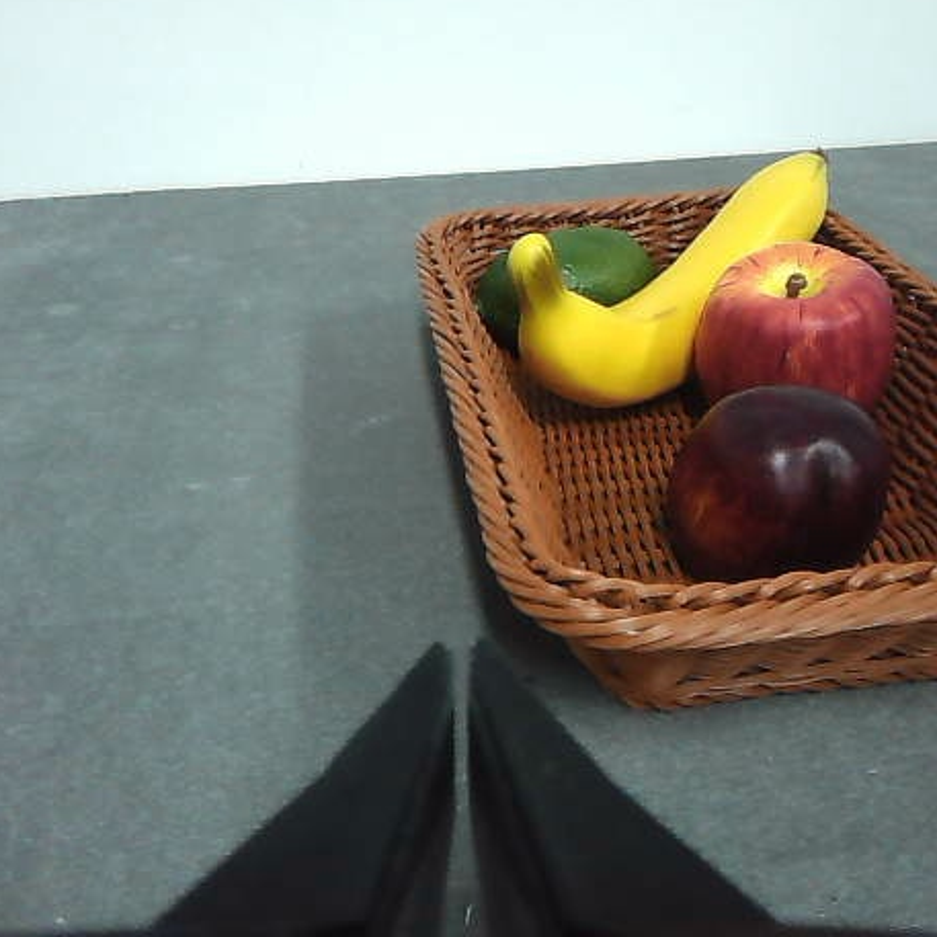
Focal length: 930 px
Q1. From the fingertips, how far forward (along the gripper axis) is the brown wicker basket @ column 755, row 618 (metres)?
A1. 0.080 metres

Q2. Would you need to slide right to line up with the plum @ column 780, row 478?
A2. yep

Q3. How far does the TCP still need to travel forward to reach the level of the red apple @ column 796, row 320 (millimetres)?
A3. 210 millimetres

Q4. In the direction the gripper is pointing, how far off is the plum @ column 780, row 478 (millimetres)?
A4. 135 millimetres

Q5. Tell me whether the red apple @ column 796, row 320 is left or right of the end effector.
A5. right

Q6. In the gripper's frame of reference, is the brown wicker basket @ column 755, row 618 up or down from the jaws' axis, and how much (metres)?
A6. 0.040 metres down

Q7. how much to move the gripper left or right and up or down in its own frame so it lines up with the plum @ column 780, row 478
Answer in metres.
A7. 0.087 metres right, 0.029 metres down

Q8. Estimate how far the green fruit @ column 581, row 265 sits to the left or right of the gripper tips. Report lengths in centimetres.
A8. 5.1 centimetres right

